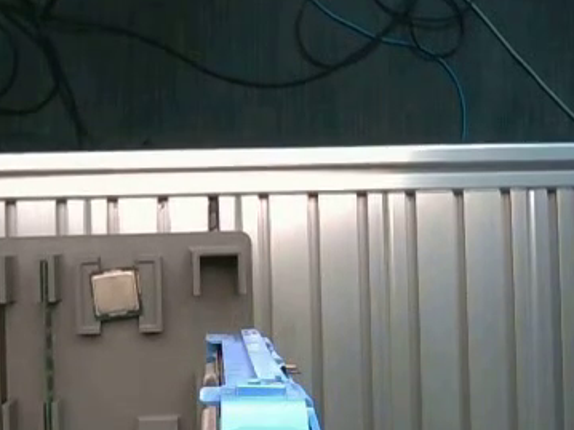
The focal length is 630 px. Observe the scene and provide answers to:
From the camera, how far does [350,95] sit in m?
1.441

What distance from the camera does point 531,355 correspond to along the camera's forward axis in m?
0.535

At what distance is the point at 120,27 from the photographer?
4.461ft

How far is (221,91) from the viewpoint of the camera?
138.9 centimetres

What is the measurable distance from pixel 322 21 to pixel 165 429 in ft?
3.828

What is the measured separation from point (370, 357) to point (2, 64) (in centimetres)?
113.6

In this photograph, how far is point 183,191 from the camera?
50.0 centimetres

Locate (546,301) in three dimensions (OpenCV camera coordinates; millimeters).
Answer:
(211, 72, 541)

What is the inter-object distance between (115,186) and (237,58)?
963 millimetres

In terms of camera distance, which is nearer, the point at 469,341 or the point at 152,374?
the point at 152,374

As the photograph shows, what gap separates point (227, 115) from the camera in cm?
138.8

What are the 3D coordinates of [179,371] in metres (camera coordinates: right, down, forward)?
(-0.083, 0.121, 0.478)

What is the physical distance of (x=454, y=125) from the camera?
1475 mm

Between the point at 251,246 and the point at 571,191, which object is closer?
the point at 251,246

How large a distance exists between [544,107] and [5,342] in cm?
135.6

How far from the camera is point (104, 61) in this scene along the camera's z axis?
53.09 inches

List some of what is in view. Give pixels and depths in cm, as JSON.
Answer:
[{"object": "table", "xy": [504, 339], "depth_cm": 53.3}, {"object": "tray", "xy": [90, 387], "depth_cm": 46.5}]

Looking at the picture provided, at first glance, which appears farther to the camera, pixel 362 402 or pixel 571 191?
pixel 571 191
